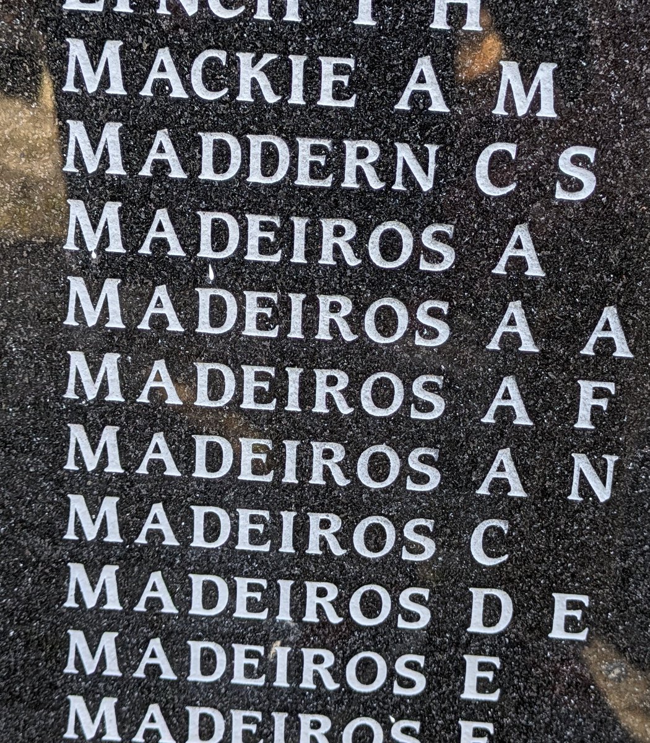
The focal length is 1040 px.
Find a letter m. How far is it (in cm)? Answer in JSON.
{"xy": [88, 67], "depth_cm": 34.2}
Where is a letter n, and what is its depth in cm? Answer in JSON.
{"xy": [592, 477], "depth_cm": 35.1}
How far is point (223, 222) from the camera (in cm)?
34.8
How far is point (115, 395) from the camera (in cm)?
36.1
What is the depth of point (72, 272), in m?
0.354
